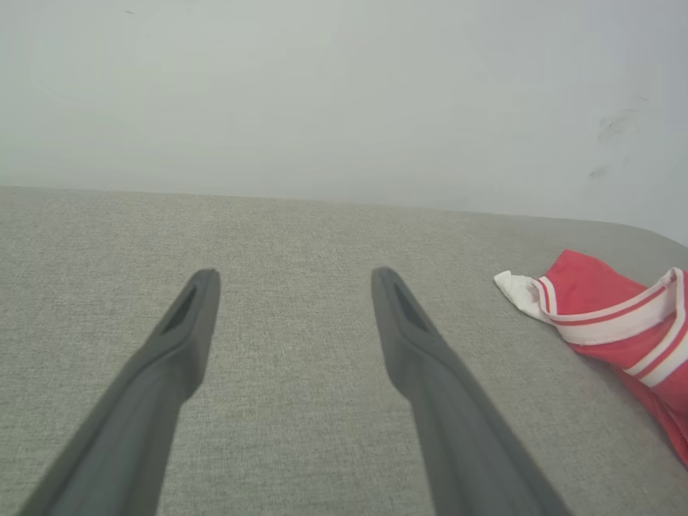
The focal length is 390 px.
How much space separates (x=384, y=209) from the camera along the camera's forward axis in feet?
1.521

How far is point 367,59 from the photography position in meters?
0.560

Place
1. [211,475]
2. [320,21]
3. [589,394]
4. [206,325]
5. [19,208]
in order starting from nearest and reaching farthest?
[206,325], [211,475], [589,394], [19,208], [320,21]

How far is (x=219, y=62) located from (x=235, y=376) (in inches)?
18.36

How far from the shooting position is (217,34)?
0.492m

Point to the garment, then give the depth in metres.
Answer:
(672, 352), 0.244 metres

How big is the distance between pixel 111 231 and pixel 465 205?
62.7 cm

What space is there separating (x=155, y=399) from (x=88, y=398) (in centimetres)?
16.2

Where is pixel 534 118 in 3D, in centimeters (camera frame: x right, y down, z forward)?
(33.2, -24.4, 68.5)

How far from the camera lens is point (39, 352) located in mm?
197

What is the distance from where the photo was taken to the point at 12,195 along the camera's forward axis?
1.132ft

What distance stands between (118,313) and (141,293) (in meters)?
0.022

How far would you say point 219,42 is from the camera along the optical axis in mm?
499

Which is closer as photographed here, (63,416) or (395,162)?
(63,416)

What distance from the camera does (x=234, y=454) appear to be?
180mm

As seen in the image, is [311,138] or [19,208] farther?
[311,138]

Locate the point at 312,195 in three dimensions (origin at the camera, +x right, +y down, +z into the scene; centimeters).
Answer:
(-5.5, -10.9, 66.3)

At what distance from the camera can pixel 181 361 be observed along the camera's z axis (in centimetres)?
7.5
